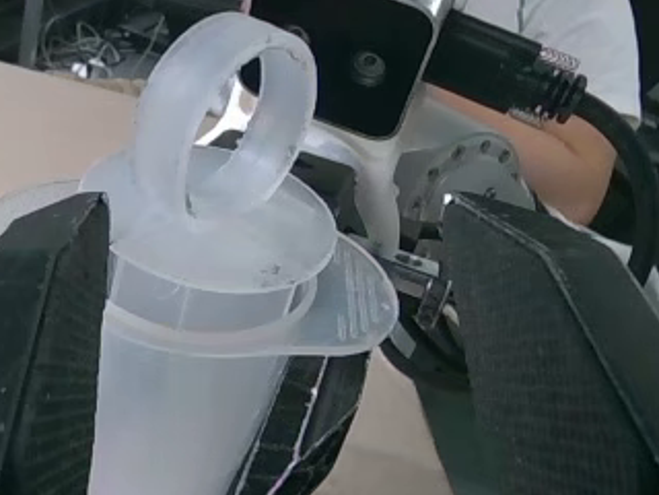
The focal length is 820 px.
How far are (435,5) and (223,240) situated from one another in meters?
0.07

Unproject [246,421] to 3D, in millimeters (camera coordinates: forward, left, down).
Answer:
(141, 14, 29)

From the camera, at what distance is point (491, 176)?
0.28 meters

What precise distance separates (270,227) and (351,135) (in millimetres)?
61

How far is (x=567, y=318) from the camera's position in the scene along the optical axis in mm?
74

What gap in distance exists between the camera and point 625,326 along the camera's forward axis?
7.2 centimetres

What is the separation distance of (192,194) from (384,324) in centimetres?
4.2

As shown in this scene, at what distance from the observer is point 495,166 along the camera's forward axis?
27.2 cm

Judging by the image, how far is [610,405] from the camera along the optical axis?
0.07 meters

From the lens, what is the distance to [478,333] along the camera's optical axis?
3.83 inches

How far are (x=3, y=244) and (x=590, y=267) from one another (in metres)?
0.06

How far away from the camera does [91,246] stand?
0.09 metres

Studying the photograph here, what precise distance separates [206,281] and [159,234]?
0.01 meters

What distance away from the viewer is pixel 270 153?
0.510 feet

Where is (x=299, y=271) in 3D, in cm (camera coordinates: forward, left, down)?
(13.7, 0.5, 0.4)

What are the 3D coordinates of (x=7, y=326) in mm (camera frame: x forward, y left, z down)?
(66, 27, 7)

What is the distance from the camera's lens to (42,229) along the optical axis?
81 millimetres
